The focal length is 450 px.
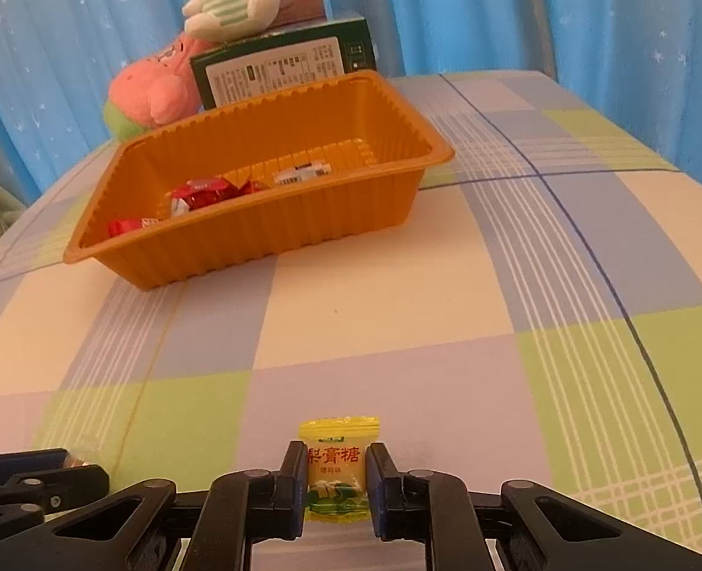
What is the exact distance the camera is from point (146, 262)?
30.1 centimetres

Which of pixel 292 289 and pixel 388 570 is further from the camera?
pixel 292 289

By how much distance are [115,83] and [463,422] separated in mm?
639

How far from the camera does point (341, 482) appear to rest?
12.4 centimetres

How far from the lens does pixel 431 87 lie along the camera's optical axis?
60.8cm

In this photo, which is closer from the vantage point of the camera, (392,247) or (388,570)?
(388,570)

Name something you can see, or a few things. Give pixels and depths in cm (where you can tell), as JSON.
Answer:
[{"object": "green box", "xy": [276, 66], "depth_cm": 46.9}, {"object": "yellow candy", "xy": [338, 474], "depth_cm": 12.6}, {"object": "white wrapper", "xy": [301, 171]}, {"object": "orange tray", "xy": [276, 222], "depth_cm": 30.2}]

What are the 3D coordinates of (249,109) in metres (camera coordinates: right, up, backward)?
(-0.098, 0.178, -0.422)

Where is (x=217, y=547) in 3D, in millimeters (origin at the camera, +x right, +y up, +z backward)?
(-21, -40, -60)

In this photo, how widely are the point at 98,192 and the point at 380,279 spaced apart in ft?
0.819

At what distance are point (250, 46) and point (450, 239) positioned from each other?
32.8 cm

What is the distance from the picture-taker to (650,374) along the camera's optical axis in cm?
19.9

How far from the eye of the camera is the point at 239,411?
0.743ft

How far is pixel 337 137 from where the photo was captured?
0.449 m

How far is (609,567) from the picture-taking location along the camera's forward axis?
0.167 ft

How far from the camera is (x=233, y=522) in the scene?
69mm

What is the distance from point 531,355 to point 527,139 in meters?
0.288

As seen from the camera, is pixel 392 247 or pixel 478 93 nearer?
pixel 392 247
